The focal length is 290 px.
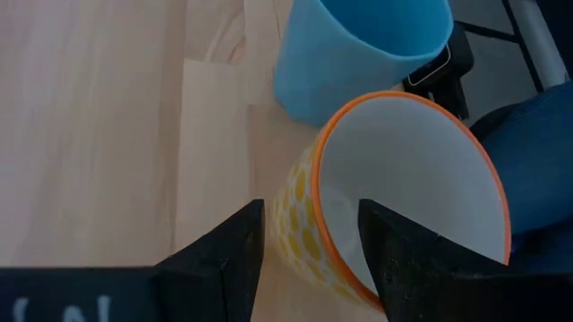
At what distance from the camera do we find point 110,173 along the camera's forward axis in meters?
0.18

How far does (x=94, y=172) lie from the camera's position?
0.17 metres

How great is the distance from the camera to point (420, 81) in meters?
0.25

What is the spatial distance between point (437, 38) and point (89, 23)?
0.743 ft

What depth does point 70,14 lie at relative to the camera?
199 millimetres

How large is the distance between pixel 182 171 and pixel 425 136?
0.478ft

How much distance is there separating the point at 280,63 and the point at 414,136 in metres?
0.11

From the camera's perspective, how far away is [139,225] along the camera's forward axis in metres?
0.17

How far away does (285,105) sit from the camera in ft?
0.74

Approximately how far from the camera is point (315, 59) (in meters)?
0.17

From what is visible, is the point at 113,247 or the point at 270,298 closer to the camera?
the point at 113,247

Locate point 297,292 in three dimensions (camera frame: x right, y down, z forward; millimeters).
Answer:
(6, 86, 195)

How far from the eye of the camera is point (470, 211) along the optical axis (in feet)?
0.42

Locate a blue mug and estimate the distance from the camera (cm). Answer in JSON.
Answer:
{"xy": [358, 45], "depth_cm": 14.5}

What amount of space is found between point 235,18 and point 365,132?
0.17 m

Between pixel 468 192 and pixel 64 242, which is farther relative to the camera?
pixel 64 242

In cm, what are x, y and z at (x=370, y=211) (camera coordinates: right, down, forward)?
(2.6, 1.5, 9.3)
